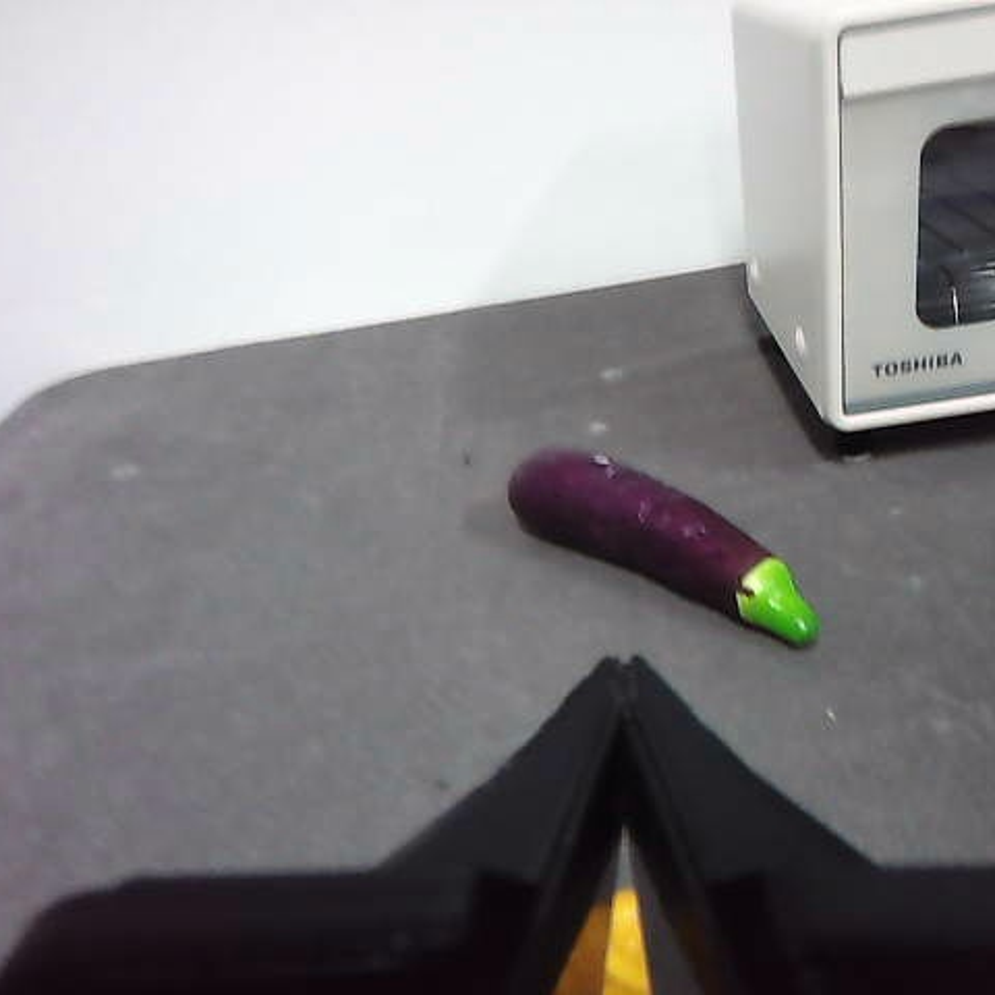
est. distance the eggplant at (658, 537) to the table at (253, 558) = 8 inches
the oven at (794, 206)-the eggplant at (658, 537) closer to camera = the eggplant
